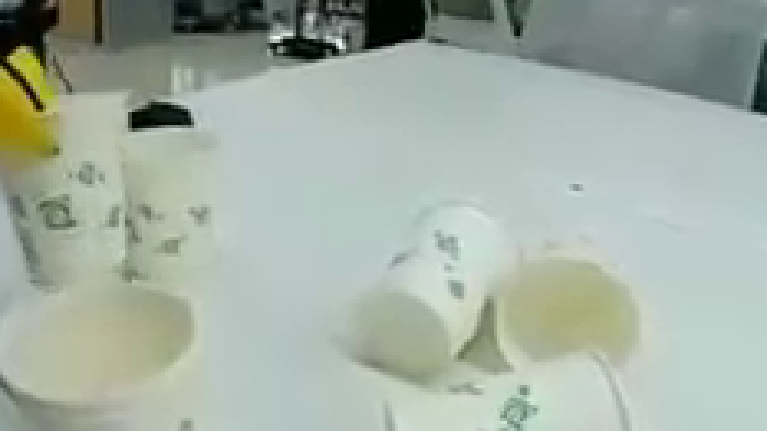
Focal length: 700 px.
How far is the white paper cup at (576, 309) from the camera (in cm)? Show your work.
Real span ~ 7.2 cm
Edge pixels: (495, 309), (636, 309)
Span in pixels = 636 - 495 = 141 px
Distance = focal length * real span / span in pixels = 700 * 7.2 / 141 = 35.7 cm
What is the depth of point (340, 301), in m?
0.42
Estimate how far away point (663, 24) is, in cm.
118.3
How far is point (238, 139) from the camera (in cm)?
69.2
